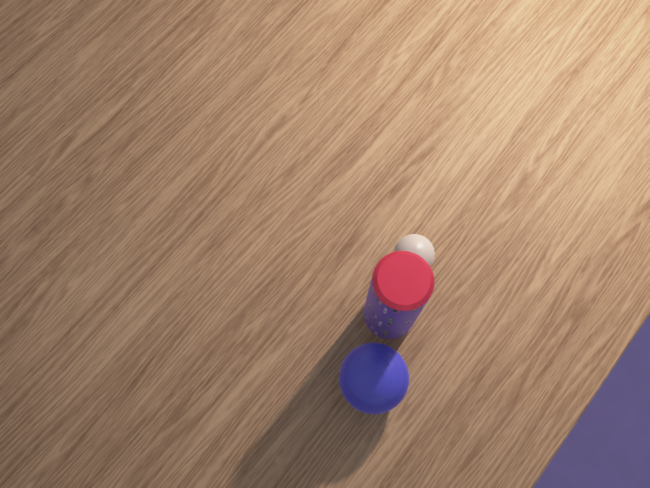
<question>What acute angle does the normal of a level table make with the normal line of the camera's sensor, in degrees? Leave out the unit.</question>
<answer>19</answer>
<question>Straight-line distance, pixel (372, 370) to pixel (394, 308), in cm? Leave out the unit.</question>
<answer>7.8</answer>
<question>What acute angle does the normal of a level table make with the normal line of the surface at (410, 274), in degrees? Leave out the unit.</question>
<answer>0</answer>
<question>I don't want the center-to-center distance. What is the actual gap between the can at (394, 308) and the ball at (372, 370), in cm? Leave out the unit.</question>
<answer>1.2</answer>
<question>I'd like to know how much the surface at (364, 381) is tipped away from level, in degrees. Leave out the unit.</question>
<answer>24</answer>
